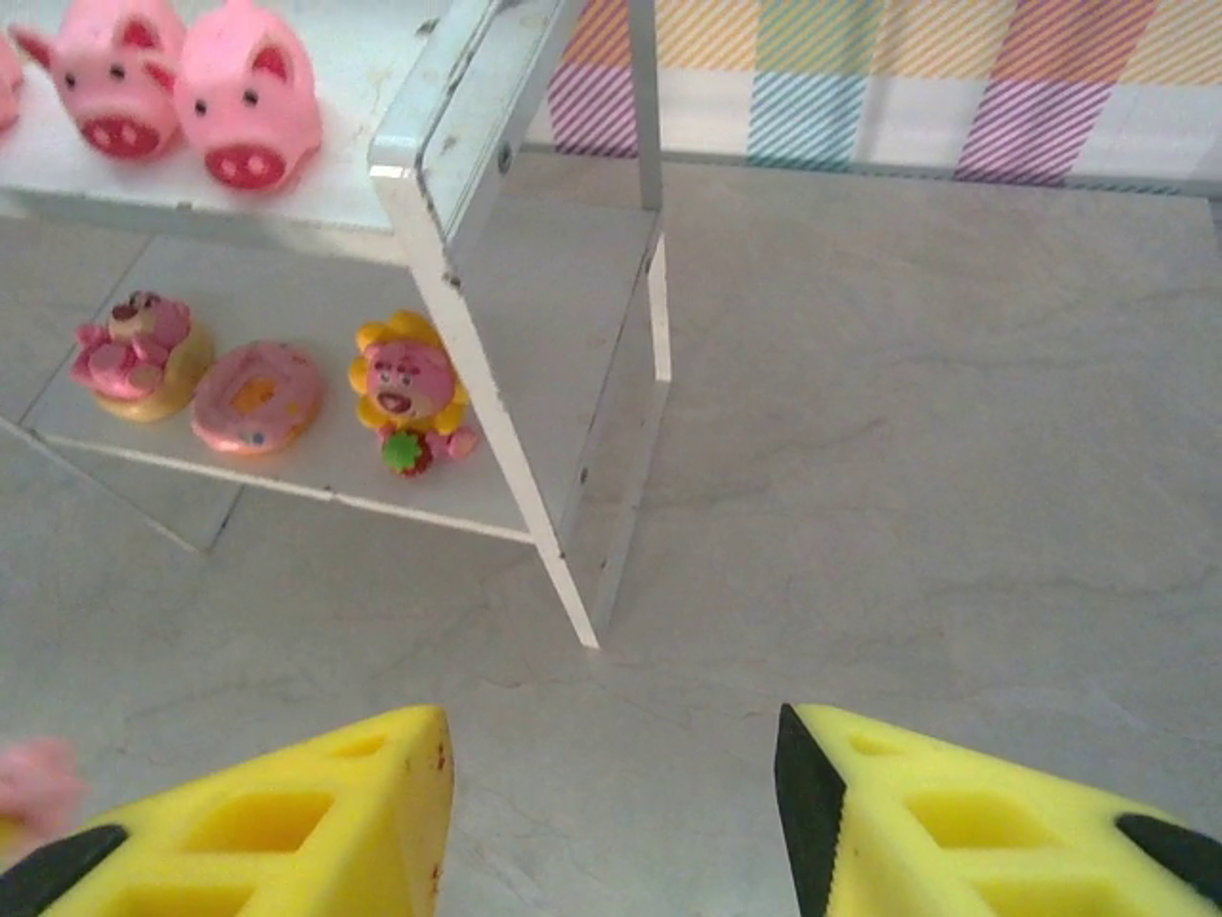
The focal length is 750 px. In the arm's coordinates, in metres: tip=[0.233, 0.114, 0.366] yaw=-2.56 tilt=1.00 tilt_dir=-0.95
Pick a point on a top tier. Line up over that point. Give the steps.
Top tier: pixel (430, 85)
Going straight down, the gripper lands at: (657, 873)
Error right in the picture ≈ -0.036 m
Error up in the picture ≈ 0.130 m
Picture right, in the arm's axes = (cos(yaw), sin(yaw)) = (cos(-2.56), sin(-2.56)) = (-0.836, -0.549)
Picture up, in the arm's axes = (-sin(yaw), cos(yaw)) = (0.549, -0.836)
Move = error right × picture right + error up × picture up = -0.036 × (-0.836, -0.549) + 0.130 × (0.549, -0.836) = (0.101, -0.089) m
New position = tip + move = (0.233, 0.114) + (0.101, -0.089) = (0.334, 0.025) m
Distance to move = √(0.101² + (-0.089)²) = 0.135 m
Lined up before the move (within 0.02 m)? 0.135 ≥ 0.02, so no
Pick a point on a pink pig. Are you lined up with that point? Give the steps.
Pink pig: pixel (243, 81)
Going straight down, the gripper lands at: (657, 873)
Error right in the picture ≈ -0.080 m
Error up in the picture ≈ 0.140 m
Picture right, in the arm's axes = (cos(yaw), sin(yaw)) = (cos(-2.56), sin(-2.56)) = (-0.836, -0.549)
Picture up, in the arm's axes = (-sin(yaw), cos(yaw)) = (0.549, -0.836)
Move = error right × picture right + error up × picture up = -0.080 × (-0.836, -0.549) + 0.140 × (0.549, -0.836) = (0.144, -0.073) m
New position = tip + move = (0.233, 0.114) + (0.144, -0.073) = (0.377, 0.041) m
Distance to move = √(0.144² + (-0.073)²) = 0.161 m
Lined up (within 0.02 m)? 0.161 ≥ 0.02, so no
